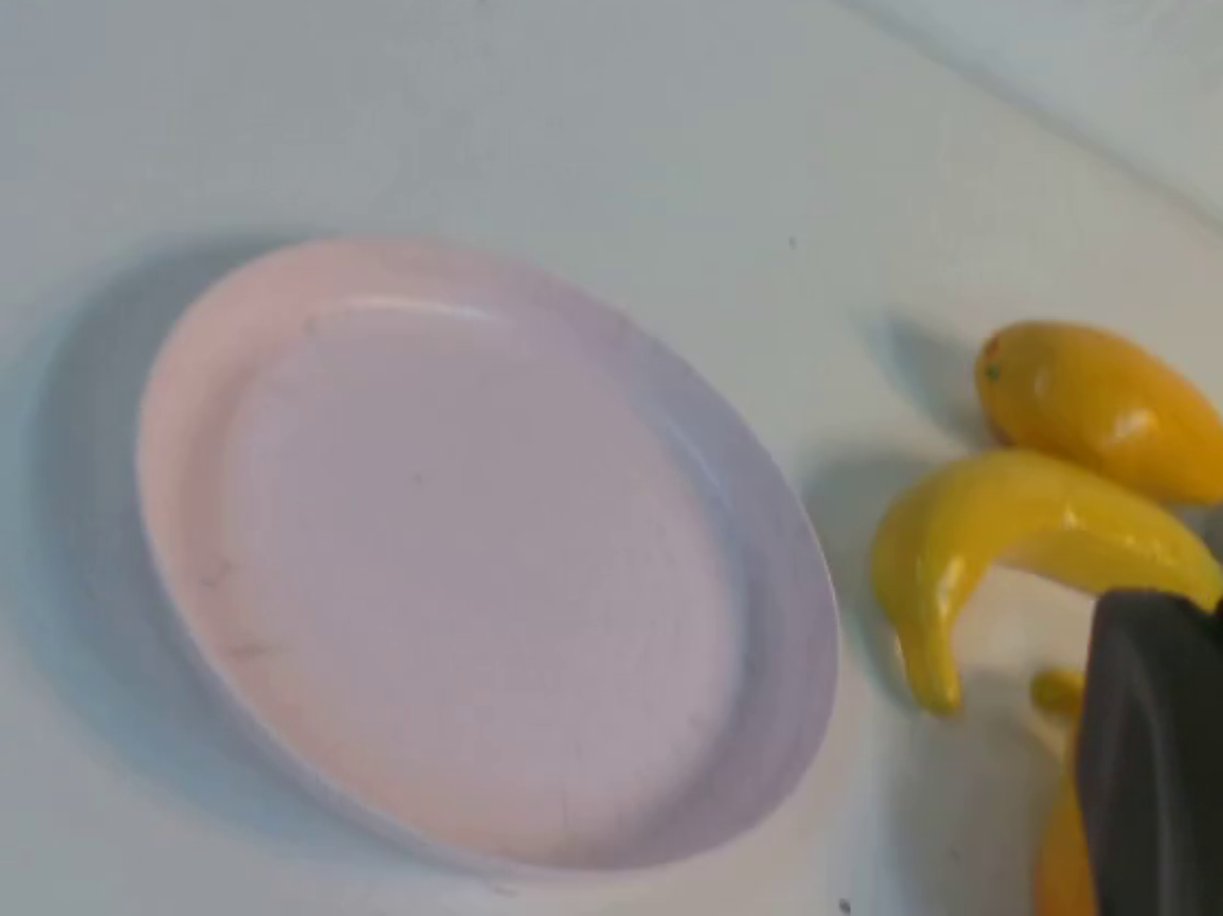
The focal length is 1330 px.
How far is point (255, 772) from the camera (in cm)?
27.1
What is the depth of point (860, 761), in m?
0.368
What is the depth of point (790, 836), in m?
0.336
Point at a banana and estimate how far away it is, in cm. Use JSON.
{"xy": [1009, 533], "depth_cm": 42.1}
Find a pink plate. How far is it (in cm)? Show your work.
Pixel: (472, 544)
Opposite edges: (259, 257), (704, 850)
Apparent size = sqrt((704 - 259)**2 + (850 - 257)**2) = 741 px
Physical size ~ 18.3 cm
Distance = focal length * physical size / apparent size = 1330 * 18.3 / 741 = 32.8 cm
